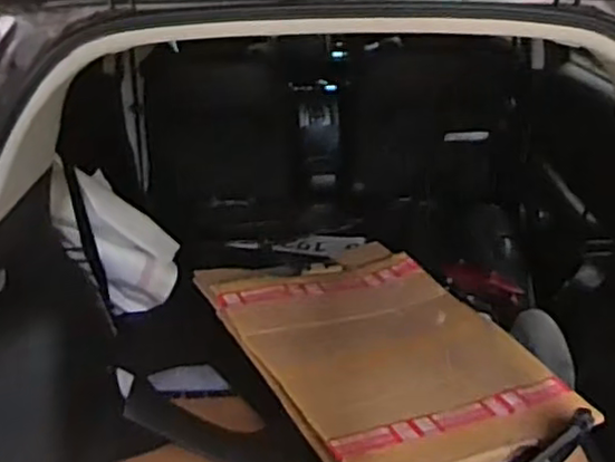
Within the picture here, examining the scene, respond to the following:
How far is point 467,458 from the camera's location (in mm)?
1212

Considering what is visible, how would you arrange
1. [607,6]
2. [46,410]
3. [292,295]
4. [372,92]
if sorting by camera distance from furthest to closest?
[372,92] → [292,295] → [46,410] → [607,6]

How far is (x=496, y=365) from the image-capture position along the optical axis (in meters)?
1.462

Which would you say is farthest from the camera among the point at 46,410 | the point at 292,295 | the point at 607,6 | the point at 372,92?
the point at 372,92

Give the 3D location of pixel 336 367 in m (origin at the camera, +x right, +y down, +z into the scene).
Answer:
(0.056, 0.254, 1.395)

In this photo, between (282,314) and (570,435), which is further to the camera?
(282,314)

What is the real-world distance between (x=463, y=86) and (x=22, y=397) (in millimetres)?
1730

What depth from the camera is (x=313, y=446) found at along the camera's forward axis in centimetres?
118.2

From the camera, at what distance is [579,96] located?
2208 mm

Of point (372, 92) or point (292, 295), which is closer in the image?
point (292, 295)

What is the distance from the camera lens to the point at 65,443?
141.6 cm

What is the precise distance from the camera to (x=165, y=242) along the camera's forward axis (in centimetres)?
174.4

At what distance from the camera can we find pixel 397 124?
8.582 ft

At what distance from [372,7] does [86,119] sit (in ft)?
4.472

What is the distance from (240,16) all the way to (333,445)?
2.400 feet

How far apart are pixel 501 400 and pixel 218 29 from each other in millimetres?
829

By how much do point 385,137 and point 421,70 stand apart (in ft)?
0.918

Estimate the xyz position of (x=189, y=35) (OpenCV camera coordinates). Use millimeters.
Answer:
(-206, -344, 1235)

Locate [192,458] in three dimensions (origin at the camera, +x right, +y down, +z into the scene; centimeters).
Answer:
(-22.5, 44.1, 146.9)

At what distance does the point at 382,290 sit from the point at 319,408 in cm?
44.4

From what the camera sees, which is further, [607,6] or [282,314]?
[282,314]

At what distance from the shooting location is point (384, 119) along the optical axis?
2.632 metres

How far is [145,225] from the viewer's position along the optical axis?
1.701 metres
